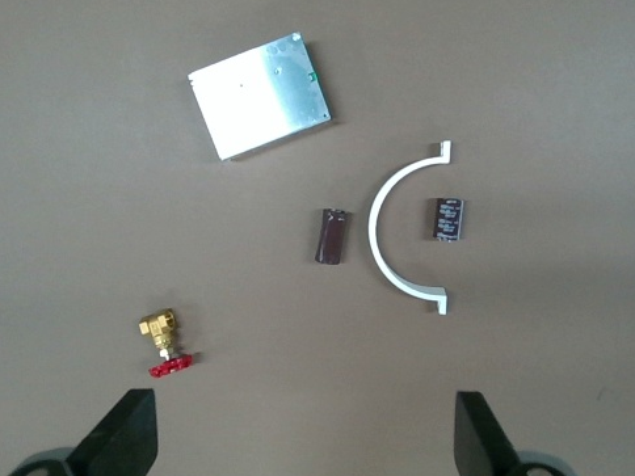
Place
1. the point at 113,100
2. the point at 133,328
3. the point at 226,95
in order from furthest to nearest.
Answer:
the point at 133,328 > the point at 113,100 > the point at 226,95

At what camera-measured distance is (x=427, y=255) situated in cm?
60.4

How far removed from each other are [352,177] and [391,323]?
183 millimetres

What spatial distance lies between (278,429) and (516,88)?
504 millimetres

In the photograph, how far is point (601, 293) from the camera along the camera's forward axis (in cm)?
59.8

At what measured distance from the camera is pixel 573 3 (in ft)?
1.810

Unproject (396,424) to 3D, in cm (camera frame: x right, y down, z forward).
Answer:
(10.0, 23.4, 63.8)

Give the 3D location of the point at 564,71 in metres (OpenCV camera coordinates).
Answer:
(0.283, -0.191, 0.563)

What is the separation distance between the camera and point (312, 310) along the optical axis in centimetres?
62.3

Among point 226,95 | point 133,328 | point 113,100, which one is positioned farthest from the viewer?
point 133,328

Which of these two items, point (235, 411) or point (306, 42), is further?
point (235, 411)

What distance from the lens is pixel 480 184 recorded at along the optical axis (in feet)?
1.928

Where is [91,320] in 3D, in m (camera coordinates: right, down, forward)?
(-0.280, 0.102, 0.641)

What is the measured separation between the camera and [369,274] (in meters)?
0.612

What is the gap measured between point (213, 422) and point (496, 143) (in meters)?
0.489

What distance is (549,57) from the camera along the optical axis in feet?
1.843

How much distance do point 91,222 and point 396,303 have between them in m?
0.382

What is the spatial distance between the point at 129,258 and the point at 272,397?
24.6 centimetres

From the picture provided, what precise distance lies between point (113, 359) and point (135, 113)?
1.002 ft

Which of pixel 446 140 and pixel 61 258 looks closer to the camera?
pixel 446 140

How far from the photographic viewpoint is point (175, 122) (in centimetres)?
59.8

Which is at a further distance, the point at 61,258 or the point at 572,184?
the point at 61,258

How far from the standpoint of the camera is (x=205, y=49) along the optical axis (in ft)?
1.916
